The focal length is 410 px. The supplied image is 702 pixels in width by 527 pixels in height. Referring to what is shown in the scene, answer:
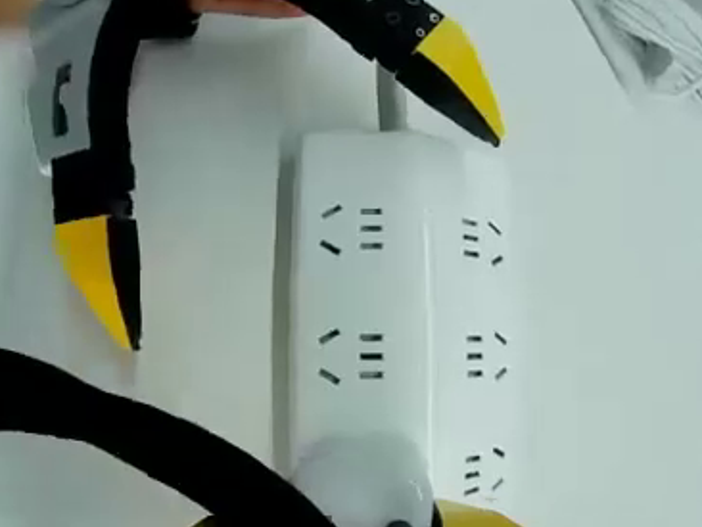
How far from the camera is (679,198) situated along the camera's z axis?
23.8cm

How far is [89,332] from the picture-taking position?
14.7cm

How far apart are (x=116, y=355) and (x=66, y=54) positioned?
12.1 centimetres

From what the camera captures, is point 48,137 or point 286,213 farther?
point 286,213

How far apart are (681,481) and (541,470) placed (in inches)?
5.91

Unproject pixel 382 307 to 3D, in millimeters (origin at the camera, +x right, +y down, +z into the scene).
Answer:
(11, 15, 141)

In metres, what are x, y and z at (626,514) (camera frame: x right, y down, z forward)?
(0.173, 0.147, 0.172)

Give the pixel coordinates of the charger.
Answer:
[363, 481]

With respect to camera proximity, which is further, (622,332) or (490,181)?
(622,332)

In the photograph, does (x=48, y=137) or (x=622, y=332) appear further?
(x=622, y=332)

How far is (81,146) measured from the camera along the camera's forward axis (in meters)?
0.108

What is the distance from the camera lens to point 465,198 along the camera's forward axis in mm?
159

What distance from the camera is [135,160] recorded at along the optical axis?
0.167m

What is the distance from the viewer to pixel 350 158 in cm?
15.5

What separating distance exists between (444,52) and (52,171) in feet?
0.453

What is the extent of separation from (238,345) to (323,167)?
0.078 meters

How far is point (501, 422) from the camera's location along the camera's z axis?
0.467 feet

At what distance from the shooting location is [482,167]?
16.6cm
